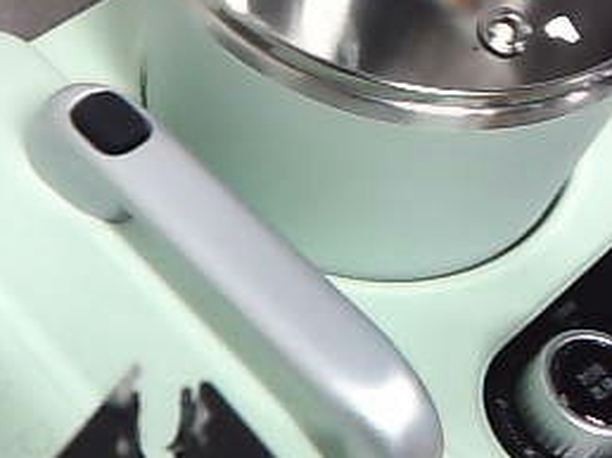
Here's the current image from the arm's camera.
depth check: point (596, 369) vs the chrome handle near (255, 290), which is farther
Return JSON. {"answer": "point (596, 369)"}
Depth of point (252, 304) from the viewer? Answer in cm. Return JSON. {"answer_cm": 26.2}
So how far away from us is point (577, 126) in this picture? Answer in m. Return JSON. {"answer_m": 0.308}
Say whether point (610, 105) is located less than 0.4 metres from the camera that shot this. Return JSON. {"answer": true}
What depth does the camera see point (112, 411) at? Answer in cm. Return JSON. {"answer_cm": 11.0}
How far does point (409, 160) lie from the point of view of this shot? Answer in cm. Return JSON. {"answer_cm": 29.6}
